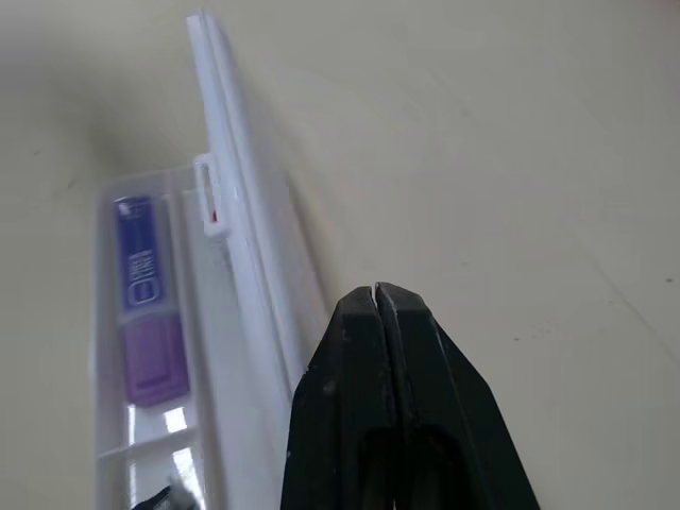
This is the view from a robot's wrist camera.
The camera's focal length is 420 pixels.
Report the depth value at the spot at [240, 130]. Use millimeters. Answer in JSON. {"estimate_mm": 129}
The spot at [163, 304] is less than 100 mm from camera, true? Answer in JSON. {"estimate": false}
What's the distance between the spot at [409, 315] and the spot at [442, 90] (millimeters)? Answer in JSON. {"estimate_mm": 285}
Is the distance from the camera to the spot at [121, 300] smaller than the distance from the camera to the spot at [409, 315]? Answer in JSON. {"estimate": false}
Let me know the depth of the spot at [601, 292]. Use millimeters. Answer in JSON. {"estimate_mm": 226}
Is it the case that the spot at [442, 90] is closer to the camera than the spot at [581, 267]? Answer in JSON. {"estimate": false}
